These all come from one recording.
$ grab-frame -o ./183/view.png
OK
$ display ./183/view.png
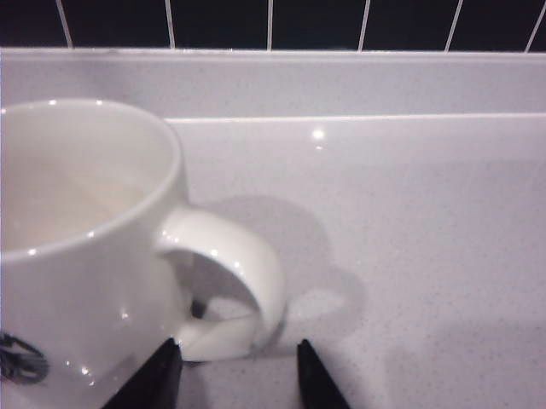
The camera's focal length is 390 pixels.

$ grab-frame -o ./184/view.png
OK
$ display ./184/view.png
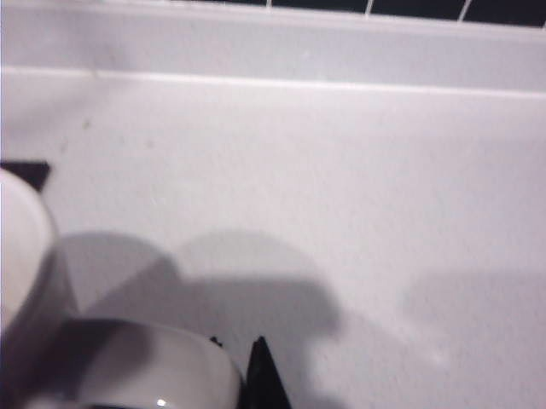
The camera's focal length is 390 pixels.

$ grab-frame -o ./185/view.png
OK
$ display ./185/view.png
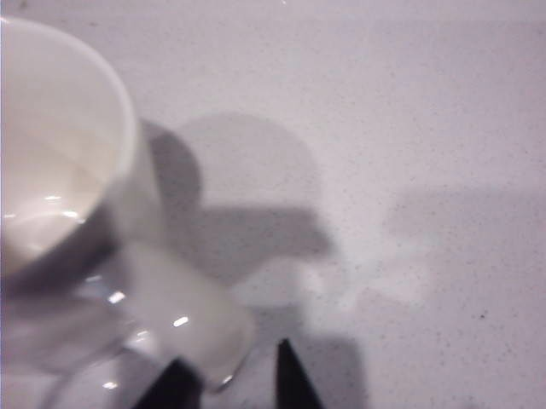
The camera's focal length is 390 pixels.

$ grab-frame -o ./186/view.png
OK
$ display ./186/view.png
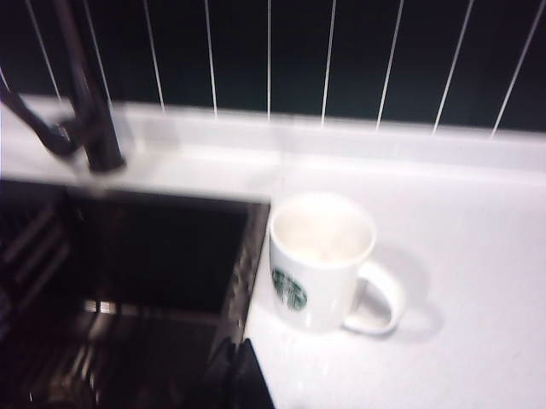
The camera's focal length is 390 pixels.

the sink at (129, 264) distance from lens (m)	0.535
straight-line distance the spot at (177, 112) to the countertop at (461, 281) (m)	0.429
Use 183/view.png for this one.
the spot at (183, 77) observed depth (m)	0.313
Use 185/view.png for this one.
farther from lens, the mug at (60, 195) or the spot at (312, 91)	spot at (312, 91)
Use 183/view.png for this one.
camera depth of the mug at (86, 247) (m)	0.099
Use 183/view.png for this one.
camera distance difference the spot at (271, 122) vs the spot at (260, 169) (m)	0.058
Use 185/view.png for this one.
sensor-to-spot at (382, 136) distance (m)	0.222
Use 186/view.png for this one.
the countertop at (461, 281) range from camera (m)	0.393
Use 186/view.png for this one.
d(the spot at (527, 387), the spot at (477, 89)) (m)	0.351
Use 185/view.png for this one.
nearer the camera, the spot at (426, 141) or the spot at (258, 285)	spot at (258, 285)
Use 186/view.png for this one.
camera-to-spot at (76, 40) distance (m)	0.439
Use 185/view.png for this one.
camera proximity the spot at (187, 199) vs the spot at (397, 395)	spot at (397, 395)
